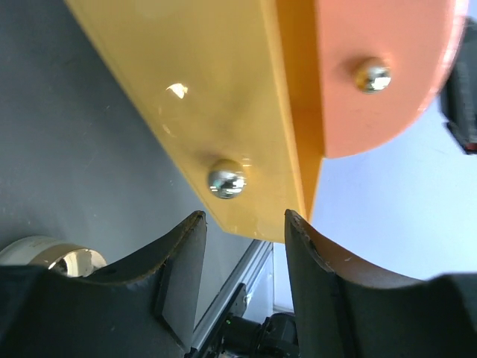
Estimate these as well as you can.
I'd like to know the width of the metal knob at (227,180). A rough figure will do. 2 cm
